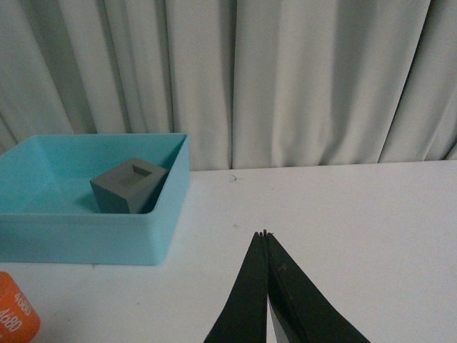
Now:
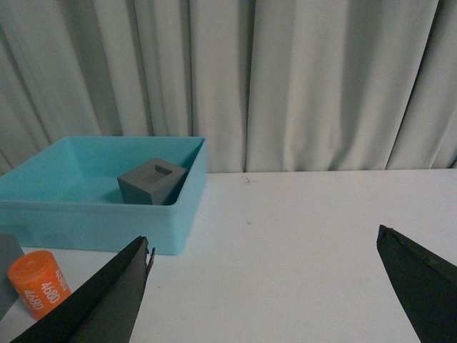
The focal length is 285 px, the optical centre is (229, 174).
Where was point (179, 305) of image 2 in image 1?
[160, 324]
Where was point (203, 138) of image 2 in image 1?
[184, 135]
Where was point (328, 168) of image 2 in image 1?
[318, 163]
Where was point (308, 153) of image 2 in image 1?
[298, 147]
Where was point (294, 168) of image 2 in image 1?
[283, 164]
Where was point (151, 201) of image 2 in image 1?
[127, 207]
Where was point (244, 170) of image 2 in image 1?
[231, 166]
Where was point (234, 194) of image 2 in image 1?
[220, 193]
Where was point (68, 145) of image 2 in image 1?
[37, 145]
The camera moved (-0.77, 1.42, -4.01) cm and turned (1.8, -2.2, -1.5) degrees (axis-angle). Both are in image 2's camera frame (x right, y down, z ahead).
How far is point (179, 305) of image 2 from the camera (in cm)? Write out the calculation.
Match in image 1: (160, 324)
Lens distortion: small
Without the rotation = (160, 324) rotated by (-1.8, 2.2, 1.5) degrees = (166, 332)
Parallax in y = 332 - 305 = 27 px
Pixels from centre = 332 - 174 = 158 px
Depth = (focal length · move down - pixels from centre · move ahead) / parallax = (285 · 1.42 - 158 · (-4.01)) / 27 = (404.7 - (-633.58)) / 27 = 1038.28 / 27 = 38.5 cm
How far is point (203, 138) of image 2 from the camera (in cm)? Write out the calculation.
Match in image 1: (184, 135)
Lens distortion: small
Without the rotation = (184, 135) rotated by (-1.8, 2.2, 1.5) degrees = (196, 143)
Parallax in x = 196 - 203 = -7 px, too small to triangulate
Depth ≈ 58.8 cm
